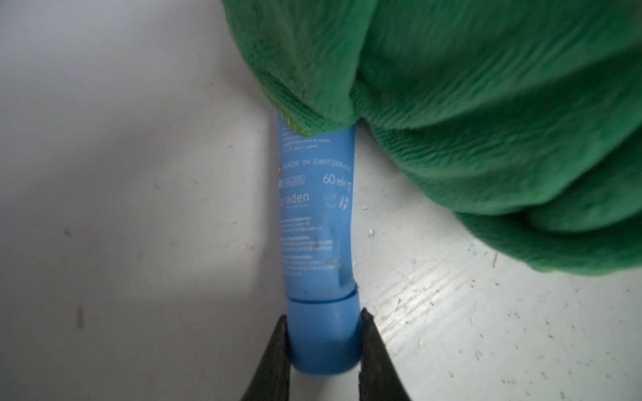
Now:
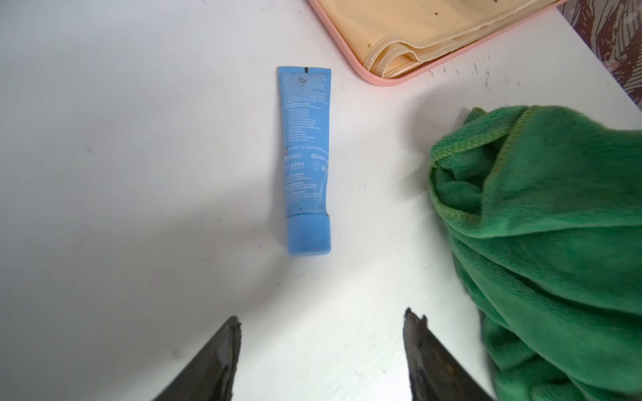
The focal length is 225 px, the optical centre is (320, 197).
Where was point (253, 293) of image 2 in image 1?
out of view
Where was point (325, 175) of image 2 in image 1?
moved
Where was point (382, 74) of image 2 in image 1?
out of view
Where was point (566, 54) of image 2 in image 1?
out of view
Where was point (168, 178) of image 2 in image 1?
out of view
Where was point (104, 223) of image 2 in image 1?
out of view
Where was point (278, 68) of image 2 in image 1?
out of view
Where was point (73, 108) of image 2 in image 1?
out of view
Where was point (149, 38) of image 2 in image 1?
out of view
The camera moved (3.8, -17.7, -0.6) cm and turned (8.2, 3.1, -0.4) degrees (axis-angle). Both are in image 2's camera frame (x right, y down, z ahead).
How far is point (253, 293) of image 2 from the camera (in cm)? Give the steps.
Match in image 1: out of view, so can't triangulate
Depth by eye ≈ 14.9 cm
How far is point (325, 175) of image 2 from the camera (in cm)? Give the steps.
Match in image 1: it moved, so can't triangulate
Depth by eye ≈ 15.7 cm
